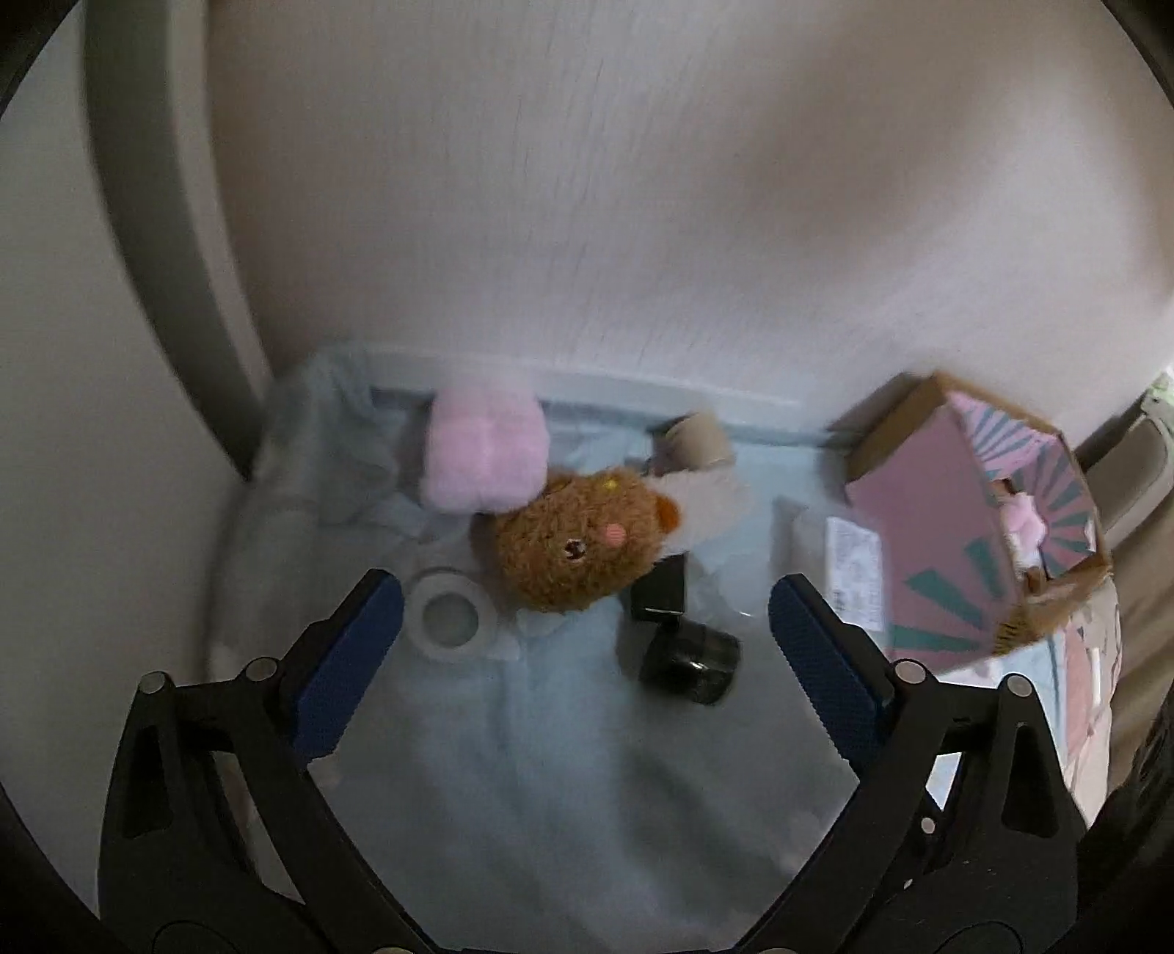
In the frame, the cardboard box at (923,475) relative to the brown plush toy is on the right.
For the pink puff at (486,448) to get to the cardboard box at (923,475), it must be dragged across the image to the right.
